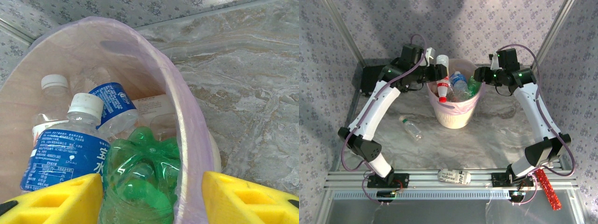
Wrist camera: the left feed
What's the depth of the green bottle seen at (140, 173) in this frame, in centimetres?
Around 10.8 centimetres
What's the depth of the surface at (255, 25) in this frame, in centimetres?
Around 39.6 centimetres
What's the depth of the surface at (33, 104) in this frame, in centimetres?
Around 25.3 centimetres
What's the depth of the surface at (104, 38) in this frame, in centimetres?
Around 18.7 centimetres
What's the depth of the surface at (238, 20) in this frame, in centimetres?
Around 41.6 centimetres
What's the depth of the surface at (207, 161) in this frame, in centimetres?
Around 13.6 centimetres
